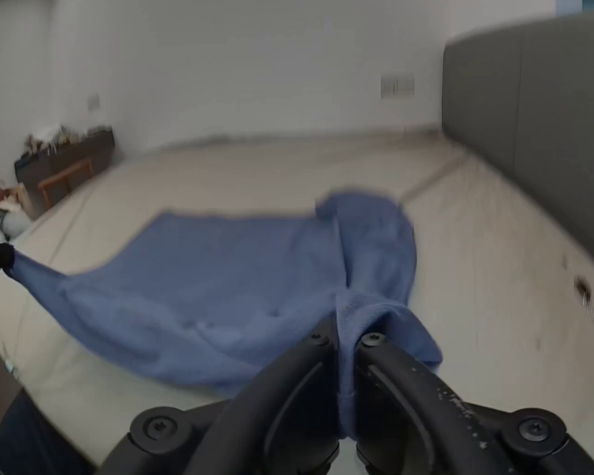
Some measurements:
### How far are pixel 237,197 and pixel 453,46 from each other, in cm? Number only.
112.8

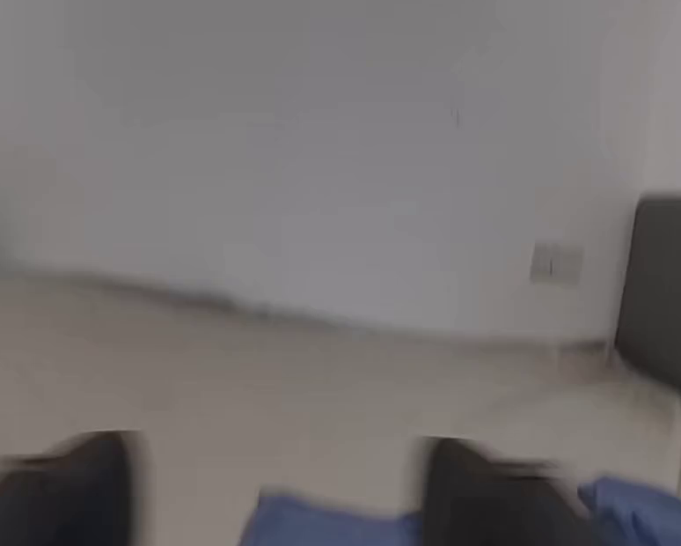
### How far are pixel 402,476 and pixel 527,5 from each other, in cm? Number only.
140.3

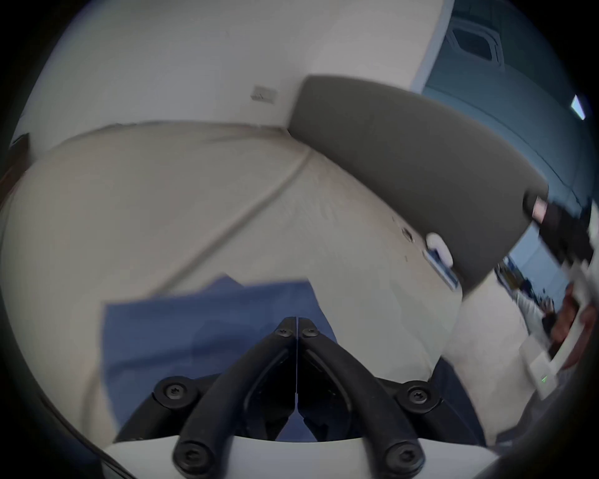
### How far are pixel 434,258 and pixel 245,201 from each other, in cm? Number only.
61.9

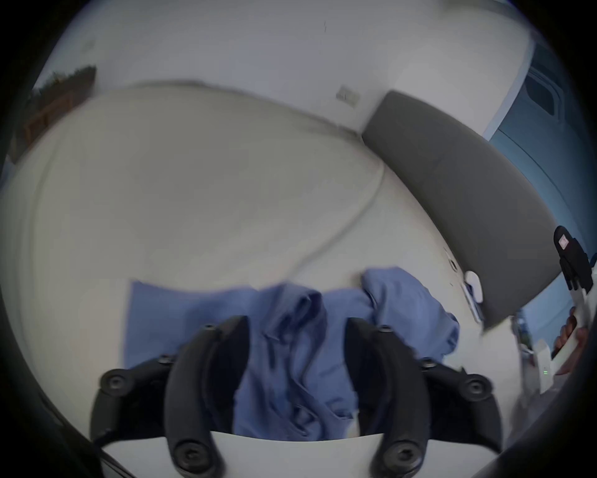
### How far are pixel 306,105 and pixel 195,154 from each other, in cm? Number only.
110.7

